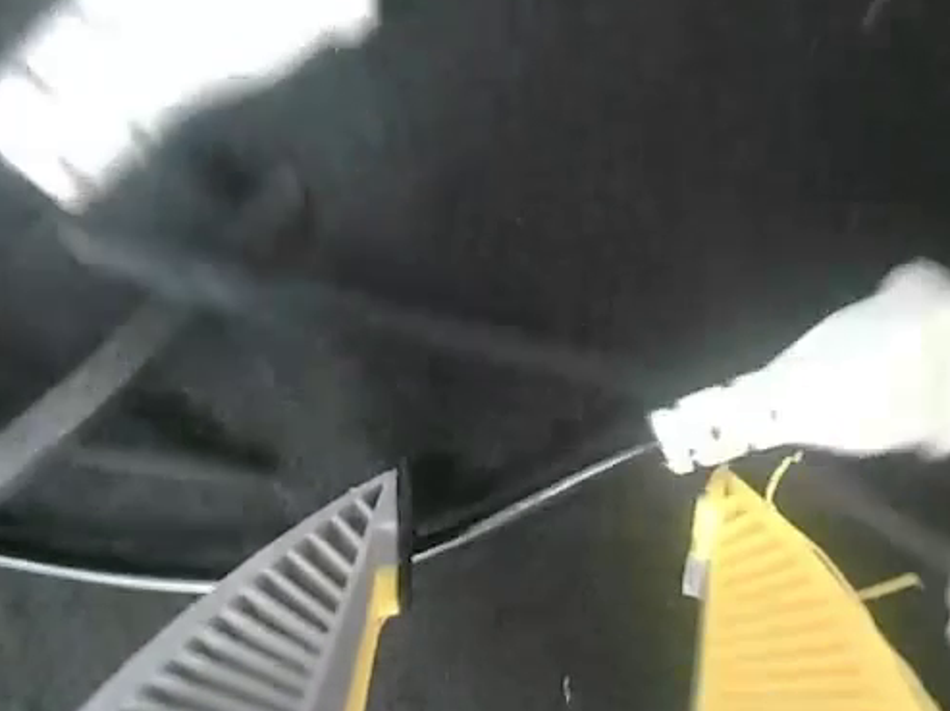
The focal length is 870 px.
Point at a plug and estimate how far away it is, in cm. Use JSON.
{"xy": [881, 378], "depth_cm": 11.4}
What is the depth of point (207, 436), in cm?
12.2
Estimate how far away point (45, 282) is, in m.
0.112
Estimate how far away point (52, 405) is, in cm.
11.9
